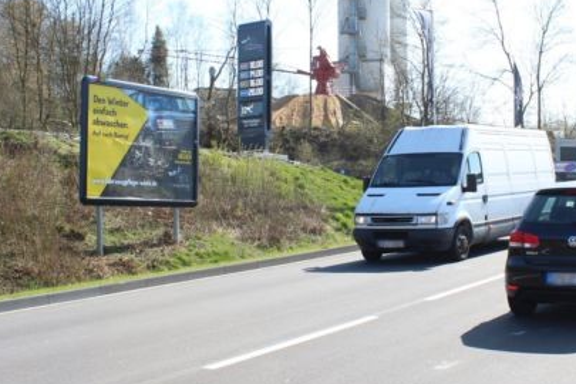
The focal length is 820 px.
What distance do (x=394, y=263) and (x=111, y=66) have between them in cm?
2714

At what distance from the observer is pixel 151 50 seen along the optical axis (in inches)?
1753

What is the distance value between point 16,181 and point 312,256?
6.60 metres

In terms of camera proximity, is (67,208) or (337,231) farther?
(337,231)

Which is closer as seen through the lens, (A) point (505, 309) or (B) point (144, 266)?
(A) point (505, 309)

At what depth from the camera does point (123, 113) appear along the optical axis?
1692 centimetres

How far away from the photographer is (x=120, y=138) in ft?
55.5

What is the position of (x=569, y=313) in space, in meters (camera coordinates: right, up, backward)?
(3.37, -1.46, -9.57)

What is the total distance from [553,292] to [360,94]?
58293 millimetres

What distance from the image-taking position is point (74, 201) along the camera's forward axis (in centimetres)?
1837

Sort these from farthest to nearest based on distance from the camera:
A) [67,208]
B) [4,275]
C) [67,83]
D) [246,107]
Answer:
[67,83] → [246,107] → [67,208] → [4,275]

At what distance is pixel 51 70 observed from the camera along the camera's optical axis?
3742 cm

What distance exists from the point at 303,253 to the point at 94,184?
501 cm

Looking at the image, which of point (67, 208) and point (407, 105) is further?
point (407, 105)

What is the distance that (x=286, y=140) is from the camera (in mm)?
47570

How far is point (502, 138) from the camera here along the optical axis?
62.0 ft

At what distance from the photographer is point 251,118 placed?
99.0 ft

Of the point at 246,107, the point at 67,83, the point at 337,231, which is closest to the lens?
the point at 337,231

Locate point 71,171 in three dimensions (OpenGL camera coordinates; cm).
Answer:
(-505, 49, -1969)

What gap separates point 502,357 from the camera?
7266mm

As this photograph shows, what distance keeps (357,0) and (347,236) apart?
54617mm

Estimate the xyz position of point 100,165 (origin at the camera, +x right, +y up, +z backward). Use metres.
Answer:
(-3.66, 0.52, -16.40)

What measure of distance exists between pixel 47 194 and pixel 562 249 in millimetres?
12322
